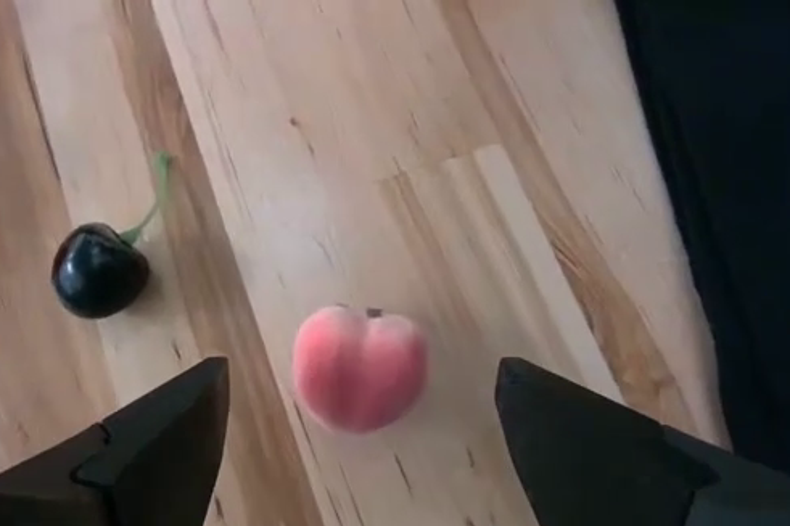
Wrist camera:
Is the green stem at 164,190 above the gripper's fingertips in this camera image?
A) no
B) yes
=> B
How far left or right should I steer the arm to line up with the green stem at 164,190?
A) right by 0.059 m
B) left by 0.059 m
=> B
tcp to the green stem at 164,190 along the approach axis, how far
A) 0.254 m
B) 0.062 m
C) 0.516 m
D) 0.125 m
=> B
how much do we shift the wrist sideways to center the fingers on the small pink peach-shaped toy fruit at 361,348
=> left by 0.002 m
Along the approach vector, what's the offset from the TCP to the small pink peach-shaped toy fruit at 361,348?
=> 0.013 m
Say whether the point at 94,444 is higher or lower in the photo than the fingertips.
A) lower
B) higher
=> A
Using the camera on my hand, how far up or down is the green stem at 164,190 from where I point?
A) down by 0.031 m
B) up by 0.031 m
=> B
